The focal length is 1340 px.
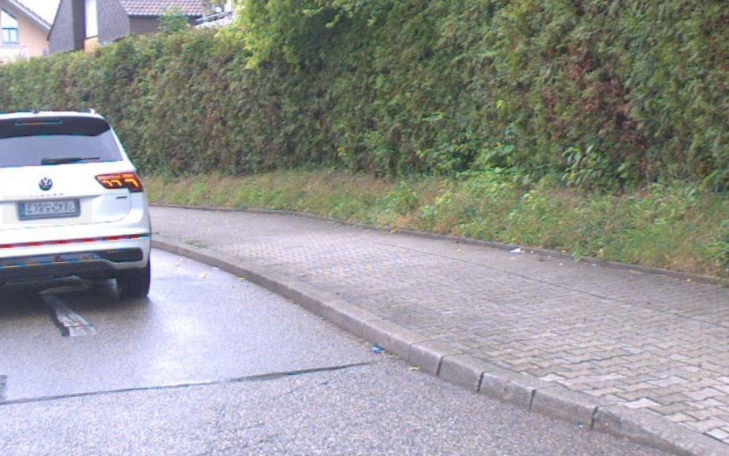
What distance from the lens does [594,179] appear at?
42.5ft

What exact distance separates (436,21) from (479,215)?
128 inches

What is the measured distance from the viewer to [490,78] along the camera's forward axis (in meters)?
15.4

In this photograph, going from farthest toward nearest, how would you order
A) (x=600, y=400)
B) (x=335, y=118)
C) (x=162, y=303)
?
(x=335, y=118) → (x=162, y=303) → (x=600, y=400)

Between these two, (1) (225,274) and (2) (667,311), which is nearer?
(2) (667,311)

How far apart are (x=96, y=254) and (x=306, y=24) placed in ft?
31.9

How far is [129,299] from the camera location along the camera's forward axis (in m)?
11.7

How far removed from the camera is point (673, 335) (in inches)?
320

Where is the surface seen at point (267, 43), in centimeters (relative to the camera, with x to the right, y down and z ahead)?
(-154, -282, 2159)

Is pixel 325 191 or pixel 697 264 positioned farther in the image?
pixel 325 191

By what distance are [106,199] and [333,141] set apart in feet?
32.9

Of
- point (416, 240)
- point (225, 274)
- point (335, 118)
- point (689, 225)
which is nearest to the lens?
point (689, 225)

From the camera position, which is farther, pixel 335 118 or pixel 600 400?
pixel 335 118

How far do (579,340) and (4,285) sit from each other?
5094mm

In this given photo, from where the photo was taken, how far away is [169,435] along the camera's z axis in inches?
266

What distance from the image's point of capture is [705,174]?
11238mm

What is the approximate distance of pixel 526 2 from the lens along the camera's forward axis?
1392cm

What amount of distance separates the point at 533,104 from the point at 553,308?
16.6ft

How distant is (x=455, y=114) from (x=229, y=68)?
28.0 feet

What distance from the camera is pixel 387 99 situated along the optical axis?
18.5 meters

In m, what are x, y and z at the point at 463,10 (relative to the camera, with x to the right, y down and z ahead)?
(1.21, -2.56, 16.36)

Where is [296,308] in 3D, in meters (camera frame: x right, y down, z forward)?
(-0.54, 0.62, 11.06)

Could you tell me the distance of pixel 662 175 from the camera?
12.1m
